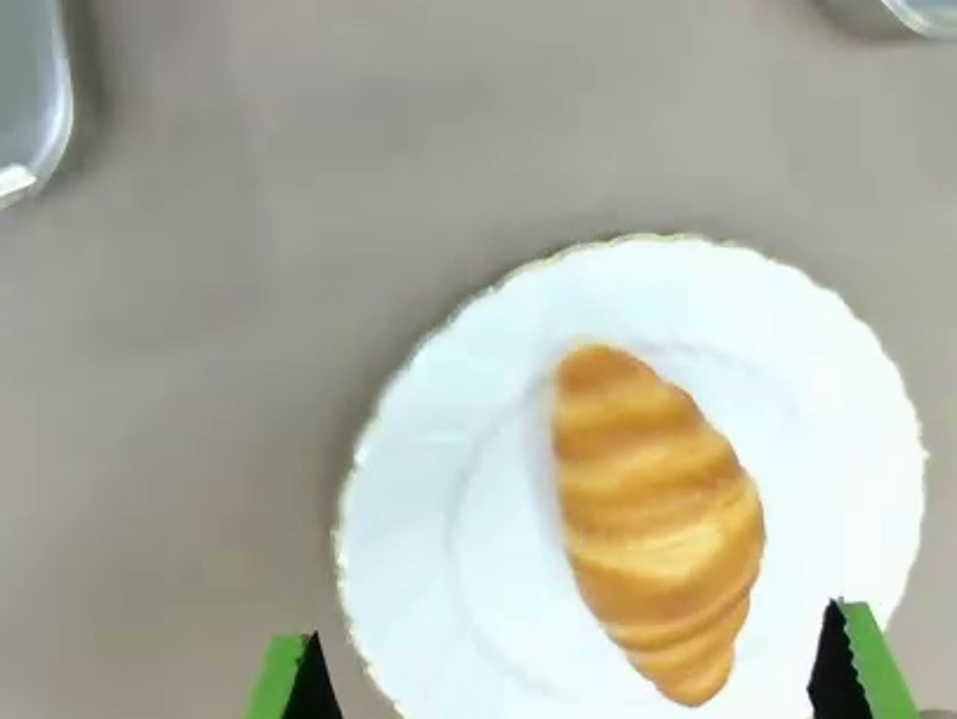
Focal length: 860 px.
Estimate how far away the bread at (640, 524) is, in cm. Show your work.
Physical size: about 6.6 cm
Opposite edges: (566, 536), (760, 507)
Size in the image = sqrt((760 - 566)^2 + (536 - 507)^2) = 196 px
Depth = focal length * physical size / size in the image = 860 * 6.6 / 196 = 29.0 cm
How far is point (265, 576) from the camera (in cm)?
30.3
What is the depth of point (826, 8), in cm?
26.6
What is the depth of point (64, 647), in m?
0.302
